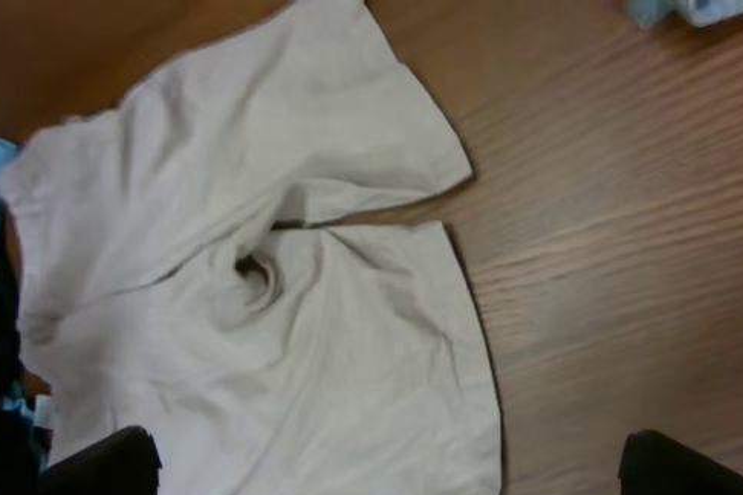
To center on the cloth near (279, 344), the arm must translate left.
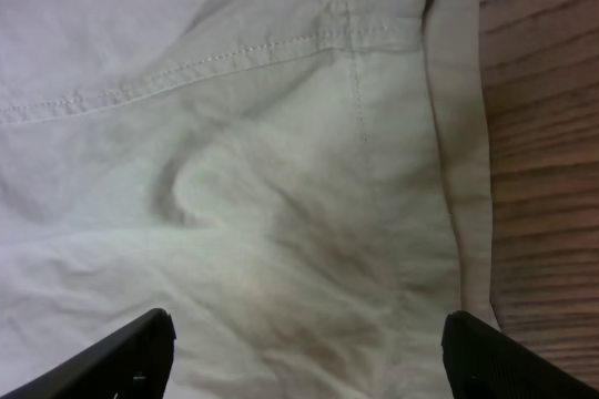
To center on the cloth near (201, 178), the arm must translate left.
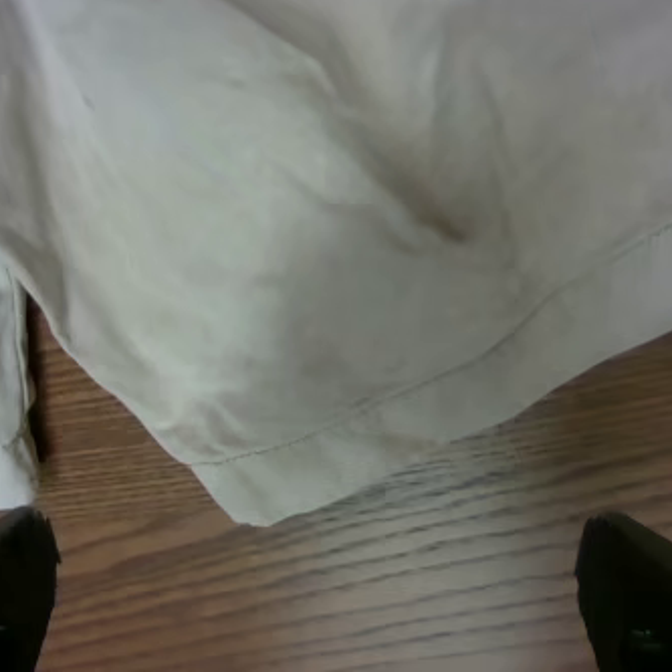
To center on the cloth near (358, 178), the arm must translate right.
